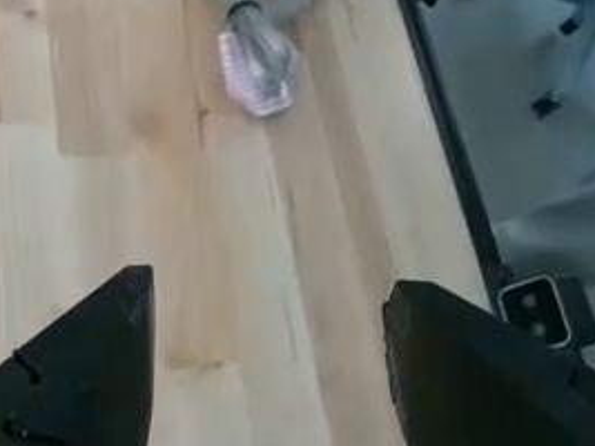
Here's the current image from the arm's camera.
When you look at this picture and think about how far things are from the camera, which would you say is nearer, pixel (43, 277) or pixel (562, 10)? Pixel (43, 277)
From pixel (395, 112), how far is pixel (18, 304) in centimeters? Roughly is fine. About 29 centimetres
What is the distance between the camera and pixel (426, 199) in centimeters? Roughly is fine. About 51 centimetres
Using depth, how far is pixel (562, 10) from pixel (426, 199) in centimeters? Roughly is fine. About 191 centimetres
